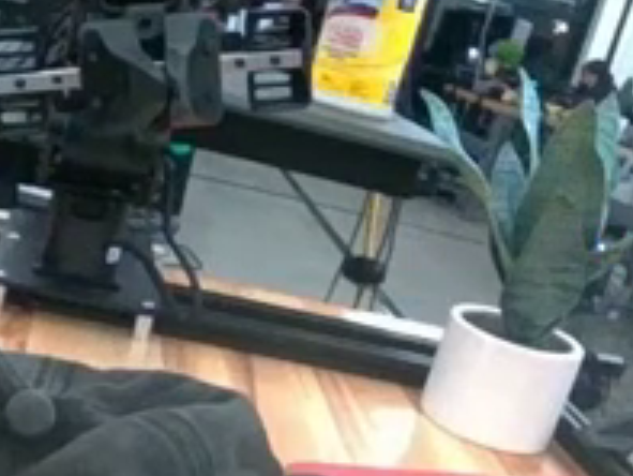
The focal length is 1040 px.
Between the point at (586, 168) and the point at (367, 36), which is at greater depth? Answer: Probably the point at (367, 36).
Can you tell how far the point at (223, 368) is from the camera? Answer: About 28.3 inches from the camera.
I'd like the distance from the camera to the point at (602, 220). Answer: I'd say 26.8 inches.
